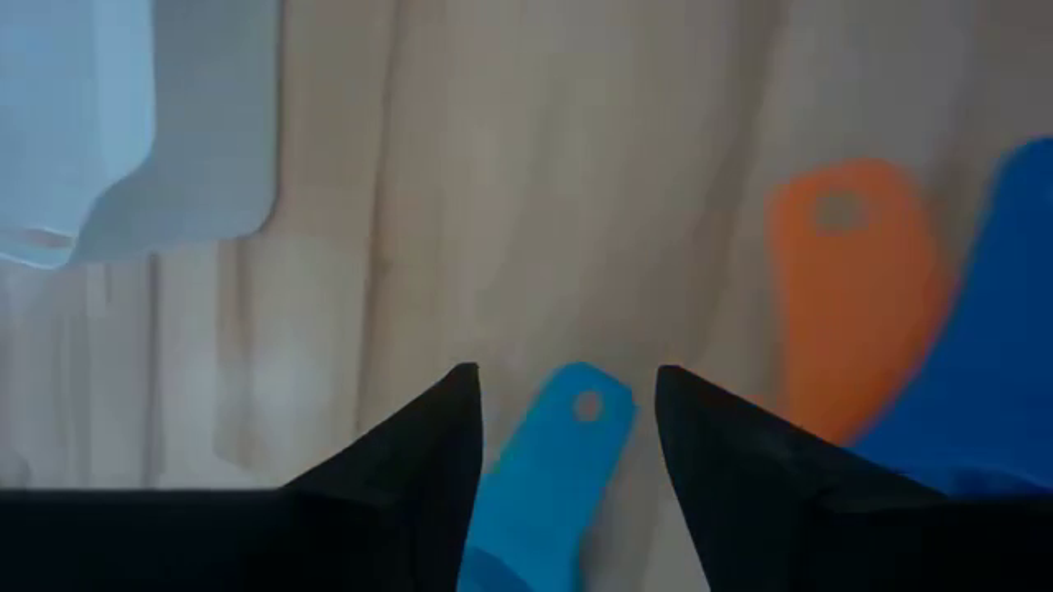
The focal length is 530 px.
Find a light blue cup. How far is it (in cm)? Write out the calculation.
Position in the image: (552, 469)
Edge pixels: (493, 468), (599, 502)
Size in the image = √((599 − 493)² + (502 − 468)²) = 111 px
Actual size ≈ 3.5 cm
Depth = focal length × actual size ÷ size in the image = 530 × 3.5 ÷ 111 = 16.7 cm
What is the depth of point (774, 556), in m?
0.067
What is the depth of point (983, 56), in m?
0.133
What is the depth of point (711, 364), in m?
0.172
